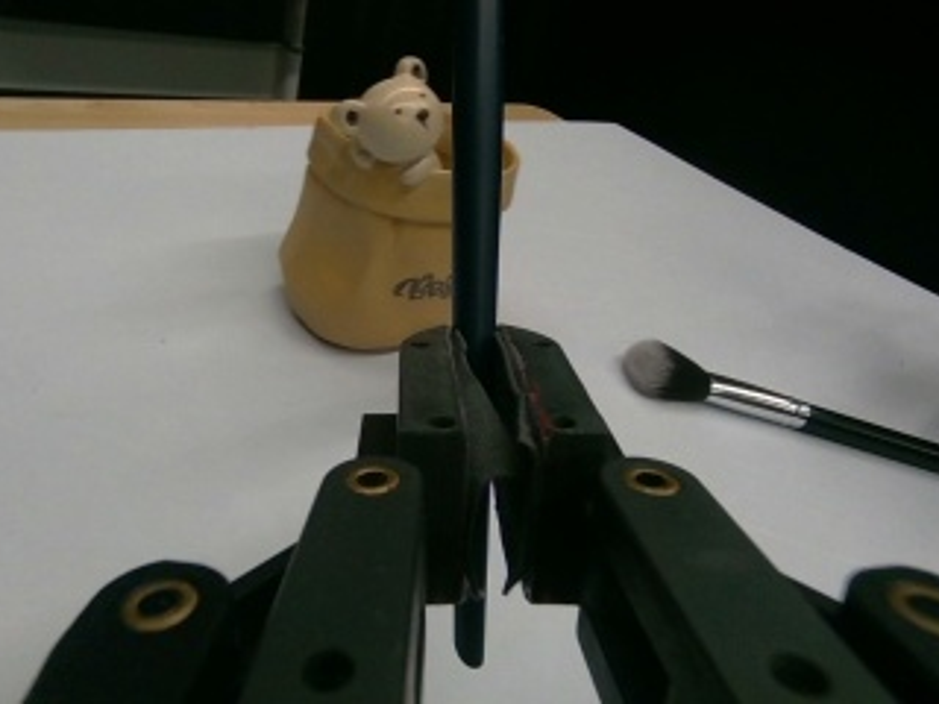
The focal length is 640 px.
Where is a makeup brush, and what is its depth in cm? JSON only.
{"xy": [667, 376], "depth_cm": 27.1}
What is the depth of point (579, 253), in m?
0.375
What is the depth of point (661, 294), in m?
0.359
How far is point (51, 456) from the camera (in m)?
0.180
